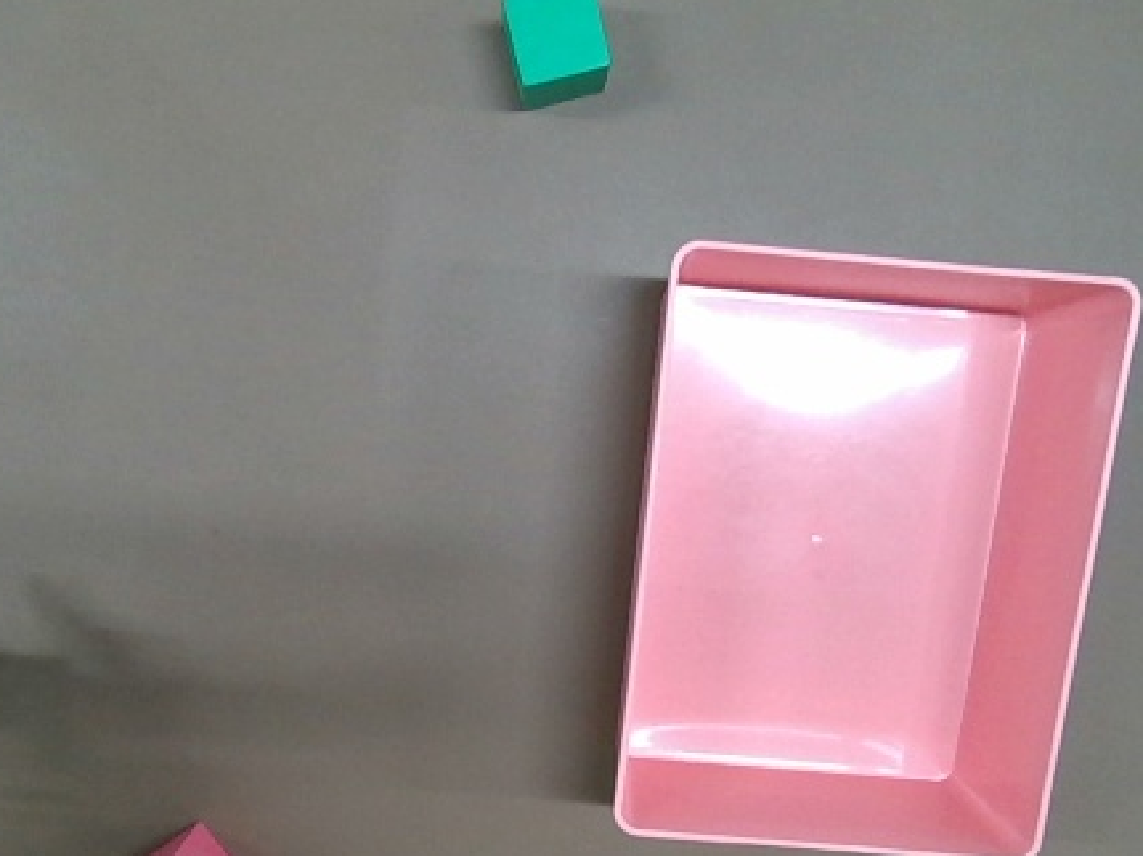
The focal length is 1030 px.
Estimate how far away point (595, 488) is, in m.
0.64
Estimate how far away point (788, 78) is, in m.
0.59
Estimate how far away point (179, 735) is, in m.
0.68
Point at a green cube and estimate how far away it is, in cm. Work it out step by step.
Position in the image: (555, 30)
Edges: (510, 50), (603, 30)
Apparent size = √((603 − 510)² + (50 − 30)²) = 95 px
Real size ≈ 5.1 cm
Depth = focal length × real size / apparent size = 1030 × 5.1 / 95 = 55.3 cm
